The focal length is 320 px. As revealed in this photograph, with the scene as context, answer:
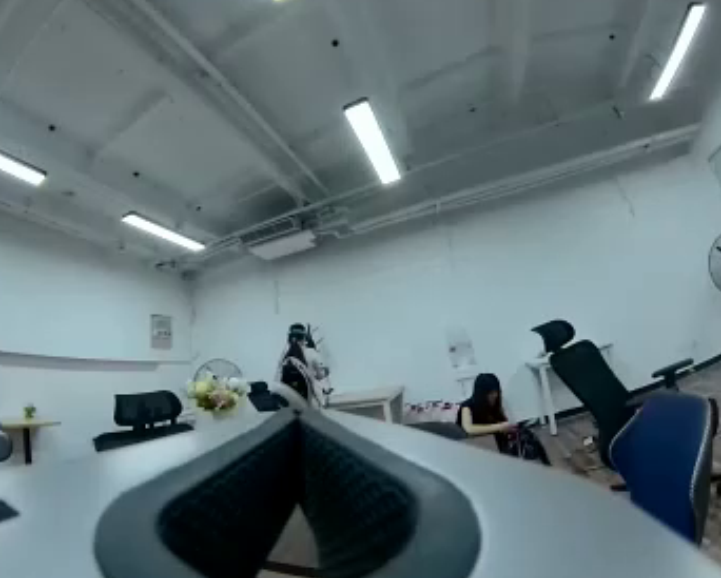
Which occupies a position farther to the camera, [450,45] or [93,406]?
[93,406]

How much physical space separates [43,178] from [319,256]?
11.109 ft

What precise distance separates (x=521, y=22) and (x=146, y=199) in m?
4.24

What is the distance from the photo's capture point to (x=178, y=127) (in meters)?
2.42

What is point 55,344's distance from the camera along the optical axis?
105.20 inches

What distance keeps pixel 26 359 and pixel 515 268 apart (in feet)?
18.33

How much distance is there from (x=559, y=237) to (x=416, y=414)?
2.58 m

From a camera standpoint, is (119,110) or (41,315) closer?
(119,110)

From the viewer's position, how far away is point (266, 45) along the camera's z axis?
204.2 centimetres

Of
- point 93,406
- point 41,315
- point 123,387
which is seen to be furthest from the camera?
point 123,387

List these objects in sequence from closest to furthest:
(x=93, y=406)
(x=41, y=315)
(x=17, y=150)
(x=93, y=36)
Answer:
(x=93, y=36), (x=17, y=150), (x=41, y=315), (x=93, y=406)

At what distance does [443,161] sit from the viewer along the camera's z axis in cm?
312.9

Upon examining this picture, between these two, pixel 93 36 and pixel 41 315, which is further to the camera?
pixel 41 315

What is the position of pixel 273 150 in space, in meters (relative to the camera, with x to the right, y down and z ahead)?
(-0.929, -1.501, 3.168)

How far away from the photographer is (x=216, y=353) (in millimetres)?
4633

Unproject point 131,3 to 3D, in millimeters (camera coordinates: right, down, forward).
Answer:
(-1462, -1891, 1274)

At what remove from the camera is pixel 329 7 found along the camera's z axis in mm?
1814

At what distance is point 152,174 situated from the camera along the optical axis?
2871 millimetres

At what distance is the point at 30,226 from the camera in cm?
246.1

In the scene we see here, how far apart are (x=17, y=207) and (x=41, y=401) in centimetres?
215.1

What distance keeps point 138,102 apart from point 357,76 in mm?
2005

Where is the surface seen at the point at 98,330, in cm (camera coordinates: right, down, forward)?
(-326.8, 62.0, 323.7)

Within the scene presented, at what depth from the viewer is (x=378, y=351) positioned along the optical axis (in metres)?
3.94
